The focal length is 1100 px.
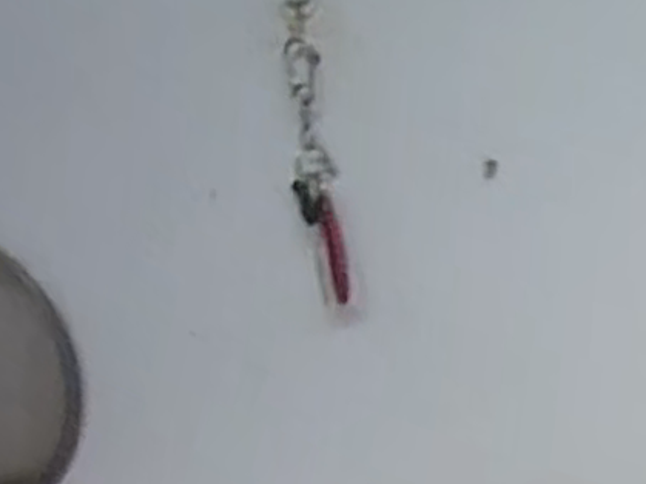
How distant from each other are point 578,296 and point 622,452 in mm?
95

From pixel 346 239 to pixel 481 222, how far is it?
8.2 cm

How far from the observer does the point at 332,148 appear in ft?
2.230

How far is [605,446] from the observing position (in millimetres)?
653

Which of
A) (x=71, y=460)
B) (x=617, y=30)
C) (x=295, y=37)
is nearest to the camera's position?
(x=617, y=30)

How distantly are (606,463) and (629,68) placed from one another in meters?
0.227

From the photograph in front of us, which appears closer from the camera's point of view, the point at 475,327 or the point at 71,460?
the point at 475,327

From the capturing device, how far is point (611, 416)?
25.63 inches

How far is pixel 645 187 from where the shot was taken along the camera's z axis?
2.054 ft

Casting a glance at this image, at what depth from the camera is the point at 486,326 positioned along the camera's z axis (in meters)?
0.662

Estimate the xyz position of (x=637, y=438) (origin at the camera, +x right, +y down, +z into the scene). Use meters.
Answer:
(0.183, 0.115, 0.648)

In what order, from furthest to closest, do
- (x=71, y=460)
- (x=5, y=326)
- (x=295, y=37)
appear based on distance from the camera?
1. (x=5, y=326)
2. (x=71, y=460)
3. (x=295, y=37)

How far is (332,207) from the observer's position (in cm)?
67.7

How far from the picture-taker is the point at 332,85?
68.2 centimetres

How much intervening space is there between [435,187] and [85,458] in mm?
344

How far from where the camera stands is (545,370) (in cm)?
65.9

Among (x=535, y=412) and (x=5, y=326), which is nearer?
(x=535, y=412)

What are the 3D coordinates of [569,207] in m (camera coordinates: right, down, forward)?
(0.140, -0.019, 0.639)

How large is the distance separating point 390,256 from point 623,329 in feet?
0.459

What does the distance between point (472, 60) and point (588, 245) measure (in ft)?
0.412

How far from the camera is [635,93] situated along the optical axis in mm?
620

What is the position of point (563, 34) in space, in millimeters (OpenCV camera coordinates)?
(134, -115, 630)

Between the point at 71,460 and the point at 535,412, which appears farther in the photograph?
the point at 71,460
